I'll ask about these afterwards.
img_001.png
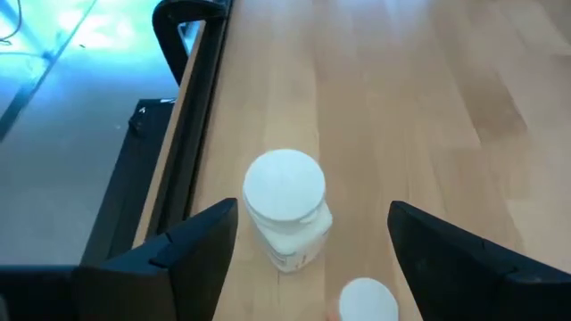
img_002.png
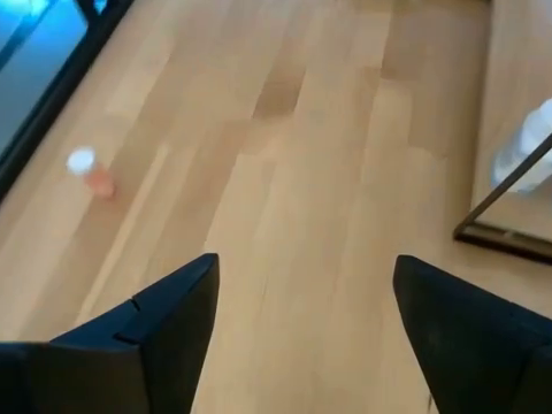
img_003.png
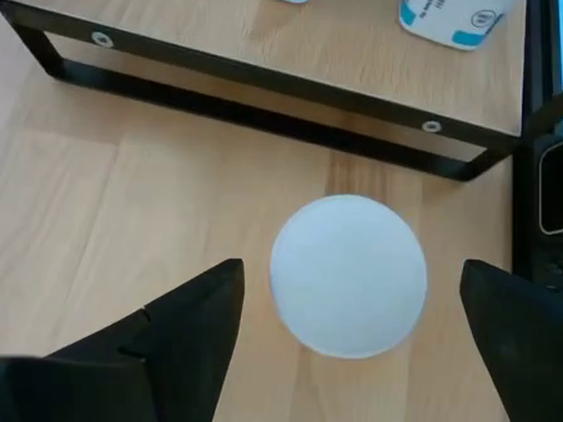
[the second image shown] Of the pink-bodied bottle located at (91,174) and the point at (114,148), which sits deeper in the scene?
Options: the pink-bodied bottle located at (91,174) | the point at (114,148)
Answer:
the point at (114,148)
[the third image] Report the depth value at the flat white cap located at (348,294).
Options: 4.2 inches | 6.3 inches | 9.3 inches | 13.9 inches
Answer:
4.2 inches
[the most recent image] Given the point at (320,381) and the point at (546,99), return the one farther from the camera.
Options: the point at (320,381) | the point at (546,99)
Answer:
the point at (546,99)
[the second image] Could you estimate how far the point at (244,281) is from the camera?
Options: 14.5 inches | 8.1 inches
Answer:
14.5 inches
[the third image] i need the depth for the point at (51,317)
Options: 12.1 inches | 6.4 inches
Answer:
6.4 inches
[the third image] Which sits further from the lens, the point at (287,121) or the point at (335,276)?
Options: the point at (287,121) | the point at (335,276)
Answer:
the point at (287,121)
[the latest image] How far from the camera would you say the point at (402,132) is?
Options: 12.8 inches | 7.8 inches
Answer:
7.8 inches
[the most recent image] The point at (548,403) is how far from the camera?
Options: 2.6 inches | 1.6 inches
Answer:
2.6 inches
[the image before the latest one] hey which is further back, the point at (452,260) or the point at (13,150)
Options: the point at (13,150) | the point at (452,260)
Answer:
the point at (13,150)
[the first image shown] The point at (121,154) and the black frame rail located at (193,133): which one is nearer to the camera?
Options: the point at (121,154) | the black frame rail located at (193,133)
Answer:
the black frame rail located at (193,133)
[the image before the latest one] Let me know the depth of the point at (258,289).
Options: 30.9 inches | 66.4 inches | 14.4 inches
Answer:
14.4 inches
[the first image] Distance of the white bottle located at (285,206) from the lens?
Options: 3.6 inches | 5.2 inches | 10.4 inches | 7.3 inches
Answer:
5.2 inches
